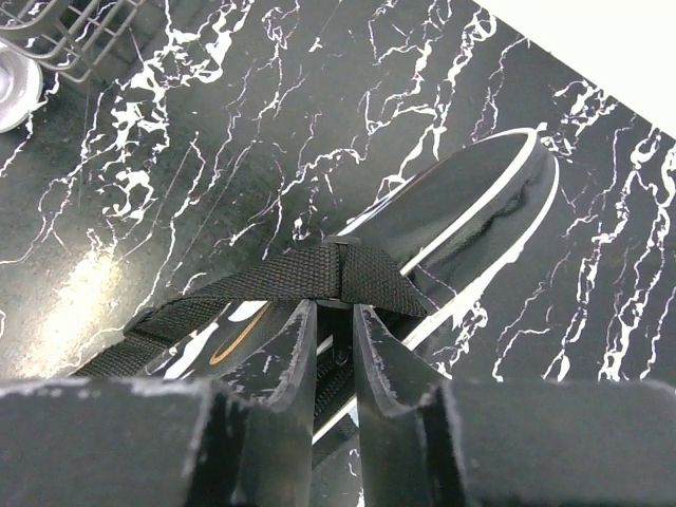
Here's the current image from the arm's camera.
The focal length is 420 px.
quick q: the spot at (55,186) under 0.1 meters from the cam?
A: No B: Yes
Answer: A
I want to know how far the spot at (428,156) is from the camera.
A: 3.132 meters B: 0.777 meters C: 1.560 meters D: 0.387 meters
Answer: D
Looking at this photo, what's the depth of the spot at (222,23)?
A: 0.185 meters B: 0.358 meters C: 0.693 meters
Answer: B
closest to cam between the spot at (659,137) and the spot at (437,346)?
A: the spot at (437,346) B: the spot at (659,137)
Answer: A
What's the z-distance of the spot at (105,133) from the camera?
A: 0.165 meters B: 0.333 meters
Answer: B
